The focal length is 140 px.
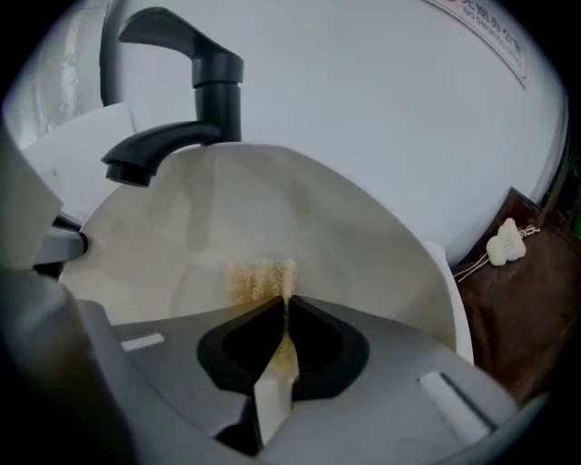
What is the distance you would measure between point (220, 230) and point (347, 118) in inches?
7.95

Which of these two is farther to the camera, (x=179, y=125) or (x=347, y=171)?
(x=347, y=171)

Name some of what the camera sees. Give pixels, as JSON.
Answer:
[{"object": "white charm", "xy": [504, 244]}, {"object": "dark brown bag", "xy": [531, 301]}, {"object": "faucet spout", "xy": [146, 150]}]

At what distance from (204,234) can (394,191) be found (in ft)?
0.858

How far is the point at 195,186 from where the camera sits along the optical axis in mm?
117

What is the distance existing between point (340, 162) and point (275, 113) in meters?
0.113

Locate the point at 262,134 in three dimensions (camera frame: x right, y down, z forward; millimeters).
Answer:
(-39, -141, 176)

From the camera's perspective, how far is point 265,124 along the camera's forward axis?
166 mm

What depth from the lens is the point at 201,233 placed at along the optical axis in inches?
5.36

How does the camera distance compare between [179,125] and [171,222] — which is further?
[171,222]

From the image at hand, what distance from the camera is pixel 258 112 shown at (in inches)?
6.11

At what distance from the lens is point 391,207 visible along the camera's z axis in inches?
7.41

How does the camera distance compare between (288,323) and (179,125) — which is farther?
(288,323)

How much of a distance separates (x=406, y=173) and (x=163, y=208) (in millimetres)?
306

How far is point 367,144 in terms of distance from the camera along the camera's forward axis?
14.8 cm

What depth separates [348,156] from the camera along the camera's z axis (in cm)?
16.6

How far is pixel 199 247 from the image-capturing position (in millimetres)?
138

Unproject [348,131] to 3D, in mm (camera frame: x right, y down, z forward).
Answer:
(75, -128, 145)
